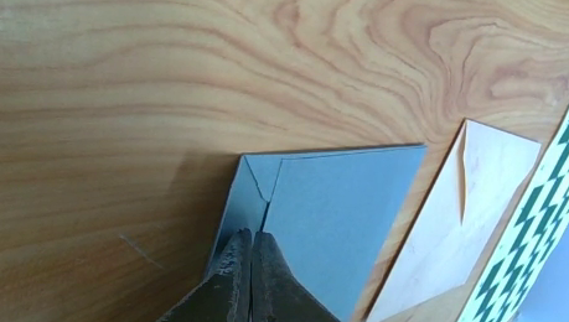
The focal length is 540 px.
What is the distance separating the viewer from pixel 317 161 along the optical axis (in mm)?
160

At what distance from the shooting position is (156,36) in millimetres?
99

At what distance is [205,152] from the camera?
123 millimetres

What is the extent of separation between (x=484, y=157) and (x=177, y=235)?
0.647 ft

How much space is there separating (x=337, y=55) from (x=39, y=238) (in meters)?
0.088

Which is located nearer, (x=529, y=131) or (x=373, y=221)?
(x=373, y=221)

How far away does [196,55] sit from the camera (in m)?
0.108

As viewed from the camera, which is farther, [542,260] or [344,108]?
[542,260]

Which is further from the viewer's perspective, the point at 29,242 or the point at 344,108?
the point at 344,108

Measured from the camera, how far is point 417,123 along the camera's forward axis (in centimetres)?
20.5

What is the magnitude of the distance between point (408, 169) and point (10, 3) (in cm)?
16.8

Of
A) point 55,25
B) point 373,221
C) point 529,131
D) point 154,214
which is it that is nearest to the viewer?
point 55,25

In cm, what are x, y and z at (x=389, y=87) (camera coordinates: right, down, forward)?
(3.4, -2.4, 17.6)

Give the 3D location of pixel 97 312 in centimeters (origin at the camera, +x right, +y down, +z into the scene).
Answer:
(-4.3, 3.5, 11.9)

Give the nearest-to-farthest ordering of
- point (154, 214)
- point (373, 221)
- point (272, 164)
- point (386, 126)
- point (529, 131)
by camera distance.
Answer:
point (154, 214)
point (272, 164)
point (386, 126)
point (373, 221)
point (529, 131)

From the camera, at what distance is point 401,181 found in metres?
0.216

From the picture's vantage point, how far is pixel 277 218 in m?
0.157

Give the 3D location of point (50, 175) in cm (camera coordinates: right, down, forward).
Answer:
(-4.2, 0.3, 9.4)

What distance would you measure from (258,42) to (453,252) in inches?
9.31

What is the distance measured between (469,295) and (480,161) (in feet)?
0.695

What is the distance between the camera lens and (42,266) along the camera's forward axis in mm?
102

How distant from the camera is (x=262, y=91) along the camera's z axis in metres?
0.129

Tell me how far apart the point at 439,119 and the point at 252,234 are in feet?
0.372
